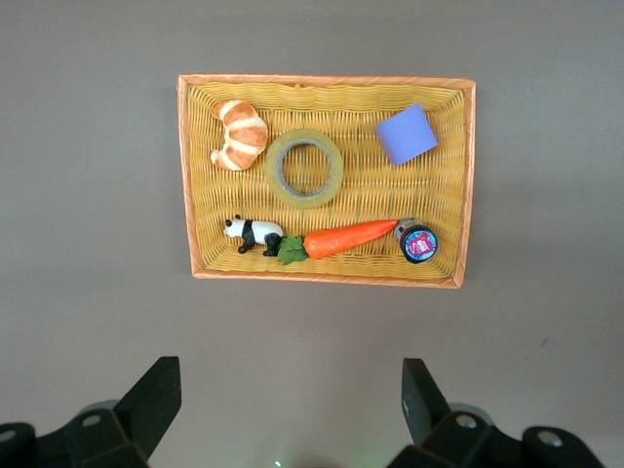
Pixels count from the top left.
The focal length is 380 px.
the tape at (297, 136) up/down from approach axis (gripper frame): up by 17.1cm
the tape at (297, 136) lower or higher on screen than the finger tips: higher
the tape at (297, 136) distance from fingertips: 41.8cm
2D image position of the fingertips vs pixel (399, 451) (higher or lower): higher
